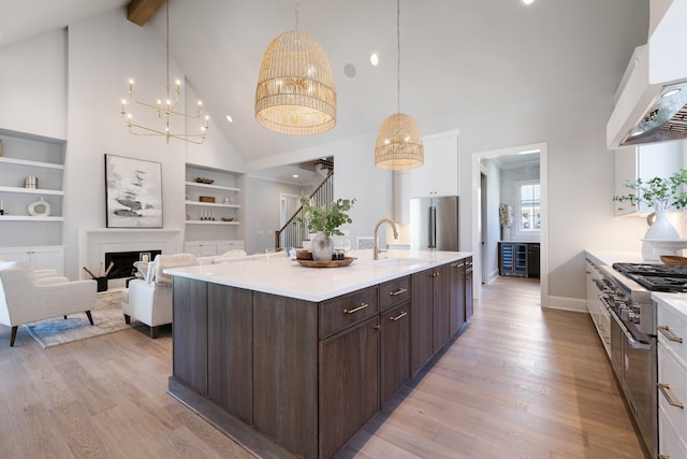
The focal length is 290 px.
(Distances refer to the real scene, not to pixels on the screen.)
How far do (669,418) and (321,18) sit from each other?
5590mm

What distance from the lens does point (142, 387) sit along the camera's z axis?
2273 millimetres

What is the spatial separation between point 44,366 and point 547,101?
6.80 meters

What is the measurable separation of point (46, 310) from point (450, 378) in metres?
4.31

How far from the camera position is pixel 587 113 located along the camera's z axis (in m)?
4.11

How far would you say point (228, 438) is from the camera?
5.58 ft

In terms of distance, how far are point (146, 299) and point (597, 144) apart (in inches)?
243

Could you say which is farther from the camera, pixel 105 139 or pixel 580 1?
pixel 105 139

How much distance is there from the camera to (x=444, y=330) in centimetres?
280

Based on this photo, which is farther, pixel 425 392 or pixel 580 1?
pixel 580 1

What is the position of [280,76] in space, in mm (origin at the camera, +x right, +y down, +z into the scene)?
(-376, -912, 1750)

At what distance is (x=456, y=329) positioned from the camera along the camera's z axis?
124 inches

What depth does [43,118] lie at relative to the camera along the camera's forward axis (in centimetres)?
526

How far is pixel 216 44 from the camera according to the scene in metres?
6.07

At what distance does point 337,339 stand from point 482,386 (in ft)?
5.02

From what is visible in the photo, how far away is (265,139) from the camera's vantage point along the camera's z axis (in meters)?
7.70

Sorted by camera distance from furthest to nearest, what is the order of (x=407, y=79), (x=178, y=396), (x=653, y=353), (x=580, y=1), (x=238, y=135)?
(x=238, y=135)
(x=407, y=79)
(x=580, y=1)
(x=178, y=396)
(x=653, y=353)

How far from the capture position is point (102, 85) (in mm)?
5891

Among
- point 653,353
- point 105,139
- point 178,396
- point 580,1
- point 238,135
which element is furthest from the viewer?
point 238,135

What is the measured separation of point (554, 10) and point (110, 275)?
8579mm

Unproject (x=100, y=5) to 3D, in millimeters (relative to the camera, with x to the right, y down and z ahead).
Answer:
(-4595, -4220, 5527)

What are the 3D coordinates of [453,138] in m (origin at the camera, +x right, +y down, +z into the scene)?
(1.97, -1.64, 5.24)

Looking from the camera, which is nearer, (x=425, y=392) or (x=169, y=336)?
(x=425, y=392)
